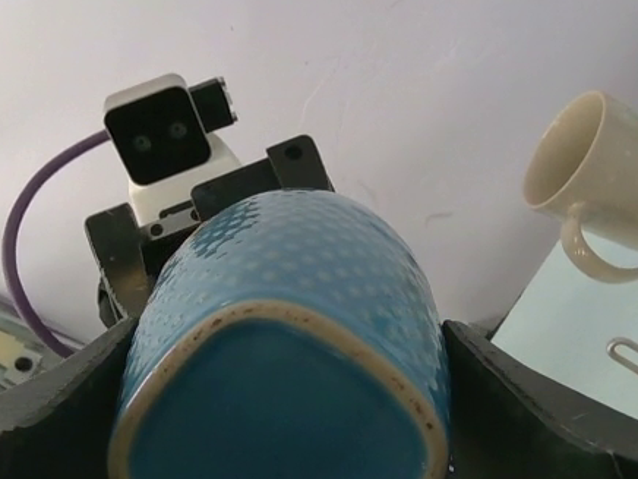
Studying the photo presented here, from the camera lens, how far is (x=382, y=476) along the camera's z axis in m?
0.090

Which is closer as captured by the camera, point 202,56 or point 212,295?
point 212,295

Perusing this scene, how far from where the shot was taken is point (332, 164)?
739 mm

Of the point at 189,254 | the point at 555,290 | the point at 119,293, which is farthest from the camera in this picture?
the point at 555,290

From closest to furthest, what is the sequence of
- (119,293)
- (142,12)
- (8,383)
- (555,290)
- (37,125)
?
(119,293), (555,290), (142,12), (37,125), (8,383)

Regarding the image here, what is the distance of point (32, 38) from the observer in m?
0.700

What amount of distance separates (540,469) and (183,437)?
54 mm

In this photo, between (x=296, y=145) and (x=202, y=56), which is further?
(x=202, y=56)

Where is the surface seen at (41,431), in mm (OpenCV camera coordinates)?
(-40, 27, 79)

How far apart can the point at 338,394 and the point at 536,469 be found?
31mm

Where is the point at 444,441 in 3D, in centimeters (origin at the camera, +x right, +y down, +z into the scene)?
(2.0, 3.2, 9.1)

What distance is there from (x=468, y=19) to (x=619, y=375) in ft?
1.363

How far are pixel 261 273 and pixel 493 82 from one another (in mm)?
654

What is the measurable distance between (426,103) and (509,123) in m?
0.103

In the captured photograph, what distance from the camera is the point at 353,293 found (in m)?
0.097

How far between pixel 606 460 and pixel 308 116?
0.675m

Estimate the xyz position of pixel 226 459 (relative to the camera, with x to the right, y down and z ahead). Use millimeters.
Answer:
(-15, 35, 90)

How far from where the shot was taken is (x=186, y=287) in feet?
0.338

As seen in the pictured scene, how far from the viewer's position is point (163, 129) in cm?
27.1

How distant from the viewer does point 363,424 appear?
89 mm

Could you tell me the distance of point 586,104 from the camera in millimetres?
419

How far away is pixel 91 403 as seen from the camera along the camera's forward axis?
98 millimetres

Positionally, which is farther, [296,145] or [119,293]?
[296,145]
